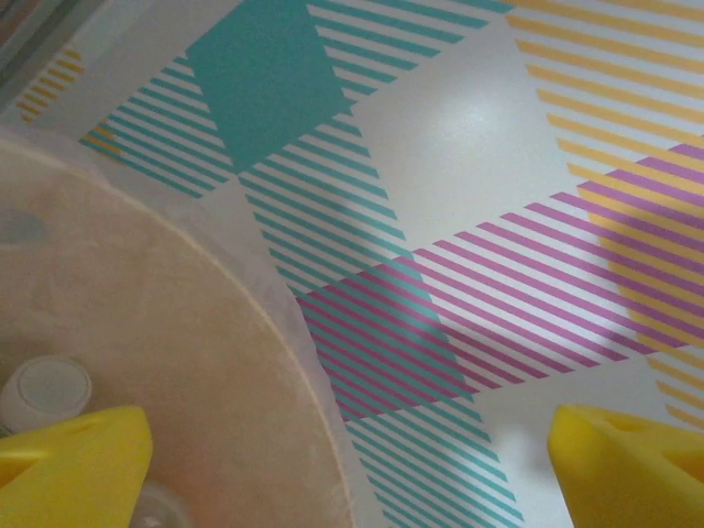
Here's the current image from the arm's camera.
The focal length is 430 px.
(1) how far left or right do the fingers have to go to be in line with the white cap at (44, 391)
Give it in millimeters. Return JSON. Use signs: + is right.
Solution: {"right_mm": -135}
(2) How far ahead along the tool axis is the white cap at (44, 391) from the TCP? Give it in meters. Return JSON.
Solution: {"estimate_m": 0.079}
